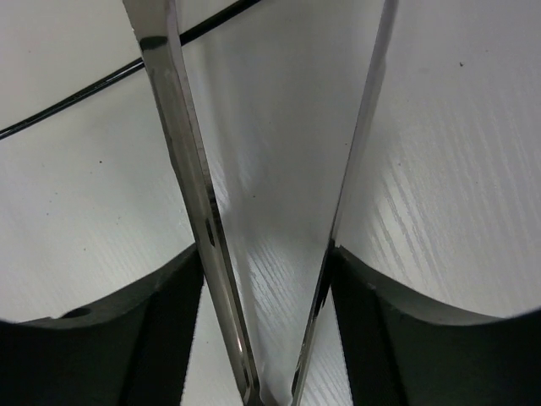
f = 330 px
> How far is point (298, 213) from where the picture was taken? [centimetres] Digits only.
15.2
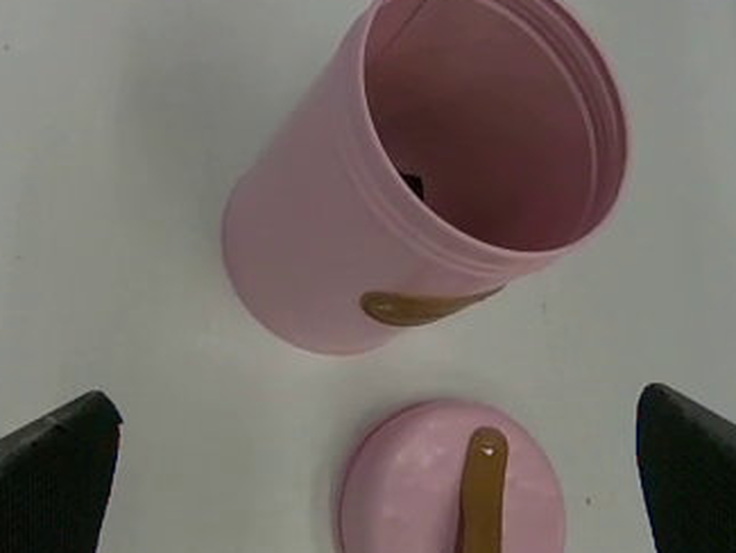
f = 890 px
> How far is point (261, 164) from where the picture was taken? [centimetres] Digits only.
35.7
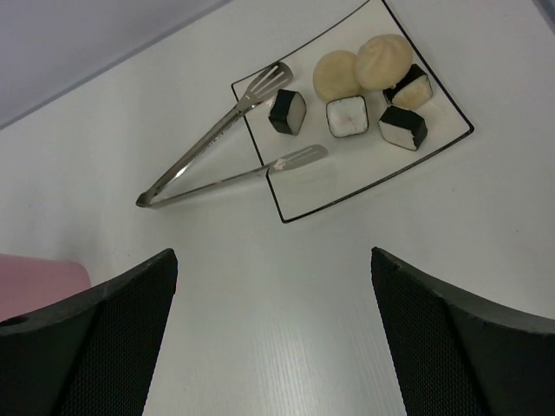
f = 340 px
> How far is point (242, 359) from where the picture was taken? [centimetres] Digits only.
37.6
